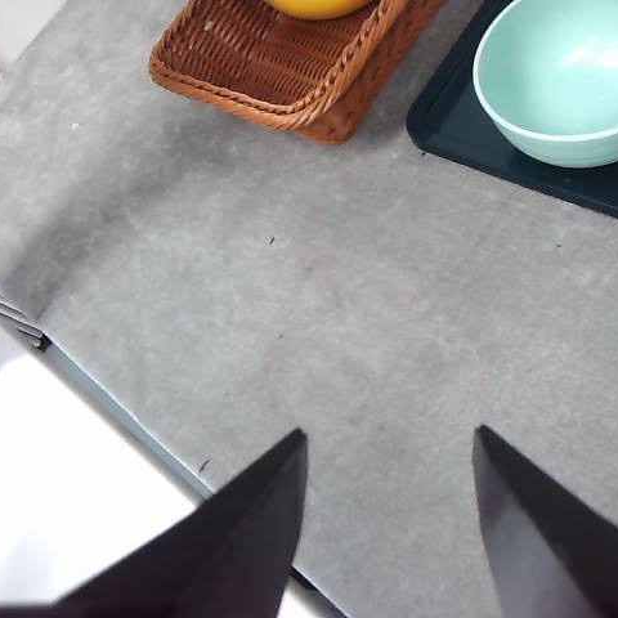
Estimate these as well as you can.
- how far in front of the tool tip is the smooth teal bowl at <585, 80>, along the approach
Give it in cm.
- 28.4 centimeters
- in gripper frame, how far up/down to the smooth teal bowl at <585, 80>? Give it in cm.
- 7.2 centimeters up
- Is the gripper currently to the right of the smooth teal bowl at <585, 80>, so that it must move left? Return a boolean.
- False
